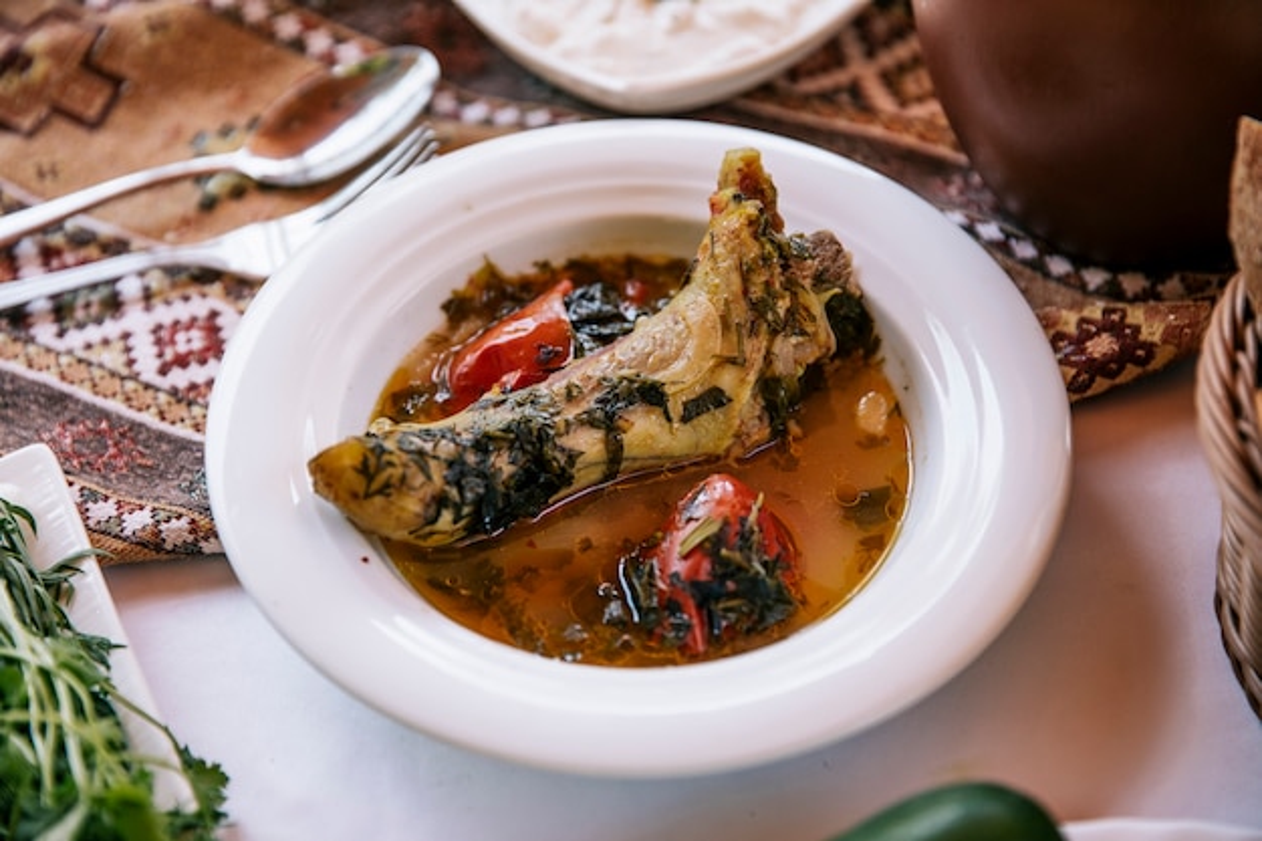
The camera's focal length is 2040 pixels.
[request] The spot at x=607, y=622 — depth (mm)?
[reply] Relative to the camera, the spot at x=607, y=622 sits at a depth of 535 mm.
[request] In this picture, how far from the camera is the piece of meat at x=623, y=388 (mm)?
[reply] The distance from the camera to the piece of meat at x=623, y=388 is 553 mm.
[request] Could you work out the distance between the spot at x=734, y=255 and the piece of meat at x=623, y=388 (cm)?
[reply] As the crow flies, the spot at x=734, y=255 to the piece of meat at x=623, y=388 is 4.8 cm.
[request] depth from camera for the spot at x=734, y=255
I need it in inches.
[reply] The spot at x=734, y=255 lies at roughly 22.1 in from the camera.
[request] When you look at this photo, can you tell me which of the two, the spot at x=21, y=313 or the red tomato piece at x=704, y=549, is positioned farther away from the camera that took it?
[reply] Of the two, the spot at x=21, y=313 and the red tomato piece at x=704, y=549, the farther is the spot at x=21, y=313.
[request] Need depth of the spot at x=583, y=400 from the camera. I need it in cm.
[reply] The spot at x=583, y=400 appears at a camera distance of 55.3 cm.
